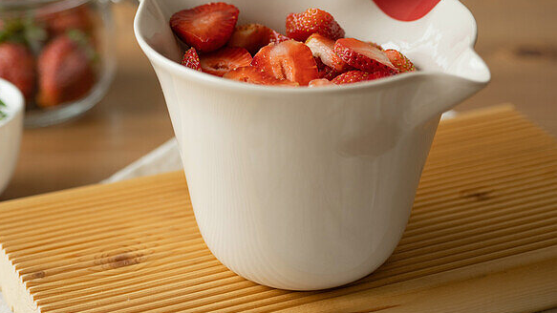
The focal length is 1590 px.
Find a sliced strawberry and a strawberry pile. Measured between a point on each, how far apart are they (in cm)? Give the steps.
Sliced strawberry: at (205, 25), depth ≈ 75.1 cm
Strawberry pile: at (279, 51), depth ≈ 72.4 cm
Difference in the image plane ≈ 3.5 cm
Depth difference = 75.1 − 72.4 = 2.7 cm
Distance = √(difference in the image plane² + depth difference²) = √(3.5² + 2.7²) = 4.4 cm
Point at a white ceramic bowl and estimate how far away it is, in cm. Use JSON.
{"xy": [301, 137], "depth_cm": 67.1}
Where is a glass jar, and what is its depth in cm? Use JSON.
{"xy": [19, 10], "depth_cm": 93.7}
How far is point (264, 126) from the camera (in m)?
0.67
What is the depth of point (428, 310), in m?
0.73
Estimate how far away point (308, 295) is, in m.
0.72
